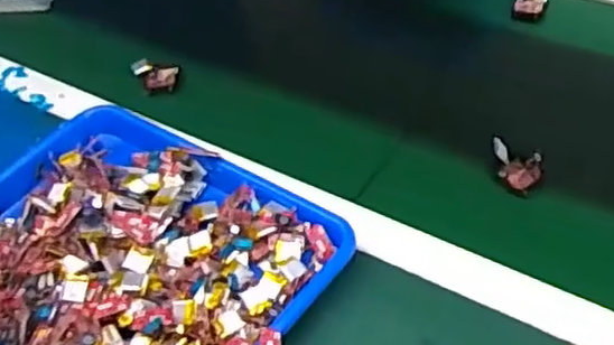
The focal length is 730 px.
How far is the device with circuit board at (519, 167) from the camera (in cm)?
66.9
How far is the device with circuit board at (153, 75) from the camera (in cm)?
81.0
